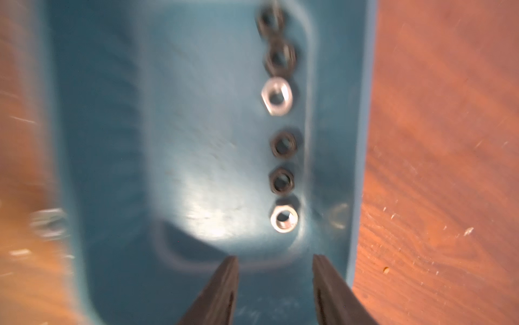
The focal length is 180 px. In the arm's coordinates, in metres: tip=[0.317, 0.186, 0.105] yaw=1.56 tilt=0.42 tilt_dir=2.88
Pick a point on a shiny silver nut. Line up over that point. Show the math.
Shiny silver nut: pixel (276, 91)
Spot straight below the gripper: (264, 215)
Gap right in the picture ~ 0.010 m
Gap up in the picture ~ 0.107 m
Picture right, in the arm's axes = (cos(yaw), sin(yaw)) = (cos(1.56), sin(1.56)) = (0.011, 1.000)
Picture up, in the arm's axes = (-sin(yaw), cos(yaw)) = (-1.000, 0.011)
Move = gap right * picture right + gap up * picture up = 0.010 * (0.011, 1.000) + 0.107 * (-1.000, 0.011) = (-0.107, 0.011) m
Goal = tip + move = (0.317, 0.186) + (-0.107, 0.011) = (0.210, 0.197) m
Distance to move = sqrt((-0.107)**2 + 0.011**2) = 0.108 m
Lined up already (within 0.02 m)? 0.108 >= 0.02, so no
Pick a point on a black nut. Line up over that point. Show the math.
Black nut: pixel (282, 177)
Spot straight below the gripper: (264, 215)
Gap right in the picture ~ 0.016 m
Gap up in the picture ~ 0.035 m
Picture right, in the arm's axes = (cos(yaw), sin(yaw)) = (cos(1.56), sin(1.56)) = (0.011, 1.000)
Picture up, in the arm's axes = (-sin(yaw), cos(yaw)) = (-1.000, 0.011)
Move = gap right * picture right + gap up * picture up = 0.016 * (0.011, 1.000) + 0.035 * (-1.000, 0.011) = (-0.035, 0.016) m
Goal = tip + move = (0.317, 0.186) + (-0.035, 0.016) = (0.282, 0.202) m
Distance to move = sqrt((-0.035)**2 + 0.016**2) = 0.038 m
Lined up already (within 0.02 m)? 0.038 >= 0.02, so no
